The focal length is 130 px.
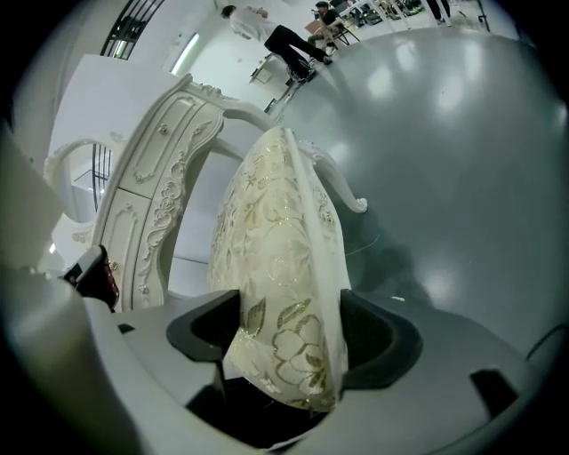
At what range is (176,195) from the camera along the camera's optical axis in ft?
1.057

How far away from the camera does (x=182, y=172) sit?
12.98 inches

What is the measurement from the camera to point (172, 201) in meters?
0.313

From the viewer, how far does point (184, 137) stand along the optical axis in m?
0.312

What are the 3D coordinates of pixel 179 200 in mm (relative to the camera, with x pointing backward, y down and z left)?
(-332, -77, 318)

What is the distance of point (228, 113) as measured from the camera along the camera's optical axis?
0.411 m

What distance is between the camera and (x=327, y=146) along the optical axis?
0.706m

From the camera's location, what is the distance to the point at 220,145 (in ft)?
2.268

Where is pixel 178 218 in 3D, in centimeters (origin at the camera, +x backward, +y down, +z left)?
(-34.9, -2.5, 33.4)

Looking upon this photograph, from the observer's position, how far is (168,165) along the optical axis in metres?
0.301

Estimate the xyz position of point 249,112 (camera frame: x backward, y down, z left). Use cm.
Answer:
(-43.4, -45.7, 15.0)

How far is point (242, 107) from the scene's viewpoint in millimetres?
413
